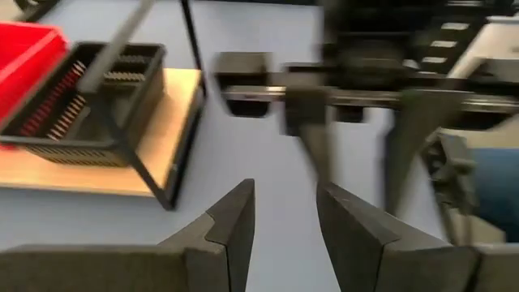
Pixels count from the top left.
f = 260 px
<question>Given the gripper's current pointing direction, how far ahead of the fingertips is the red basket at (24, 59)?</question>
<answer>about 19 centimeters</answer>
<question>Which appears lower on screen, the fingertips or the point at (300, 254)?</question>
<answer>the point at (300, 254)</answer>
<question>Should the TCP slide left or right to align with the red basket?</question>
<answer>left</answer>
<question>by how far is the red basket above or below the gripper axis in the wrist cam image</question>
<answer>up: 5 centimeters</answer>
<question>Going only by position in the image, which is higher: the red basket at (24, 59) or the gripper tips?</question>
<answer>the red basket at (24, 59)</answer>
